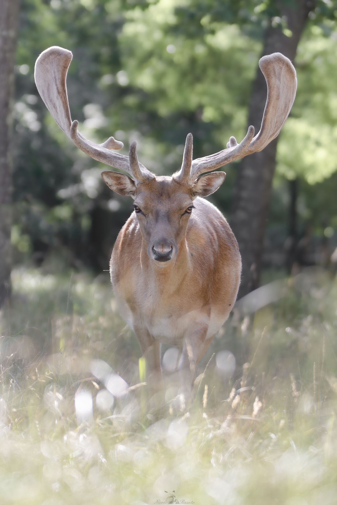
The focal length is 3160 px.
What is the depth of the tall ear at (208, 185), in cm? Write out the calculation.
Edges: (190, 189), (224, 178)
Real size: about 9.7 cm
Apparent size = sqrt((224 - 190)^2 + (189 - 178)^2) = 36 px
Depth = focal length * real size / apparent size = 3160 * 9.7 / 36 = 851.4 cm
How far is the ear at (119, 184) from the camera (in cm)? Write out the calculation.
Edges: (101, 176), (136, 189)
Real size: about 10.0 cm
Apparent size = sqrt((136 - 101)^2 + (189 - 176)^2) = 37 px
Depth = focal length * real size / apparent size = 3160 * 10.0 / 37 = 854.1 cm
